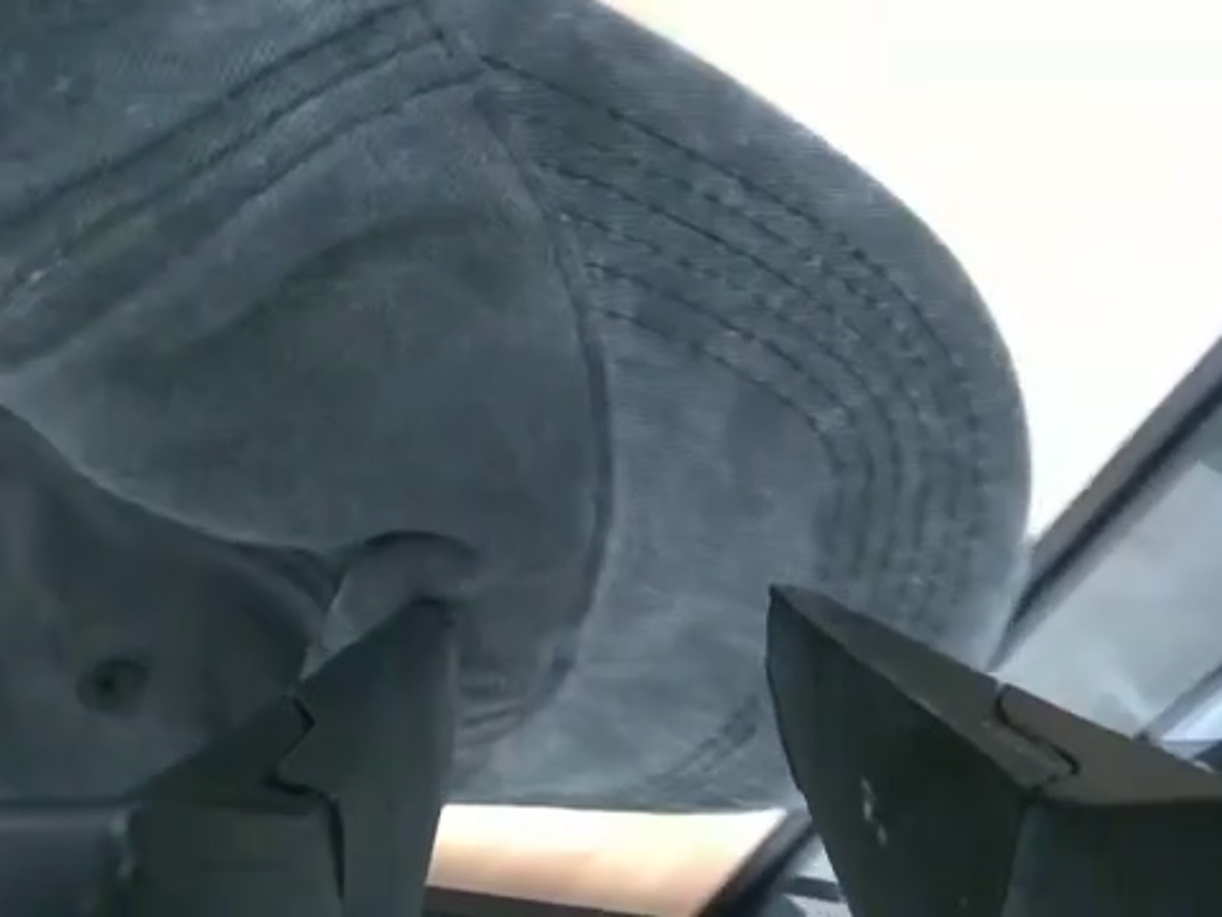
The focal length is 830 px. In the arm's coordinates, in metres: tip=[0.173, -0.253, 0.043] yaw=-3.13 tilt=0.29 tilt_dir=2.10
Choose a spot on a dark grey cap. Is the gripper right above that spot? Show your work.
Dark grey cap: at (474, 334)
Spot straight below the gripper: (581, 535)
Offset right in the picture: about -0.015 m
Offset up in the picture: about 0.033 m
Picture right, in the arm's axes = (cos(yaw), sin(yaw)) = (cos(-3.13), sin(-3.13)) = (-1.000, -0.012)
Picture up, in the arm's axes = (-sin(yaw), cos(yaw)) = (0.012, -1.000)
Move = offset right * picture right + offset up * picture up = -0.015 * (-1.000, -0.012) + 0.033 * (0.012, -1.000) = (0.015, -0.033) m
New position = tip + move = (0.173, -0.253) + (0.015, -0.033) = (0.188, -0.286) m
Distance to move = sqrt(0.015^2 + (-0.033)^2) = 0.036 m
Lined up (within 0.02 m)? 0.036 >= 0.02, so no
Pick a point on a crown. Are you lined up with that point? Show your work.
Crown: at (390, 566)
Spot straight below the gripper: (581, 535)
Offset right in the picture: about -0.028 m
Offset up in the picture: about 0.005 m (measured in the arm's xy plane; from this camera angle, the point appears below the landing spot)
Picture right, in the arm's axes = (cos(yaw), sin(yaw)) = (cos(-3.13), sin(-3.13)) = (-1.000, -0.012)
Picture up, in the arm's axes = (-sin(yaw), cos(yaw)) = (0.012, -1.000)
Move = offset right * picture right + offset up * picture up = -0.028 * (-1.000, -0.012) + 0.005 * (0.012, -1.000) = (0.028, -0.005) m
New position = tip + move = (0.173, -0.253) + (0.028, -0.005) = (0.201, -0.258) m
Distance to move = sqrt(0.028^2 + (-0.005)^2) = 0.028 m
Lined up (within 0.02 m)? 0.028 >= 0.02, so no
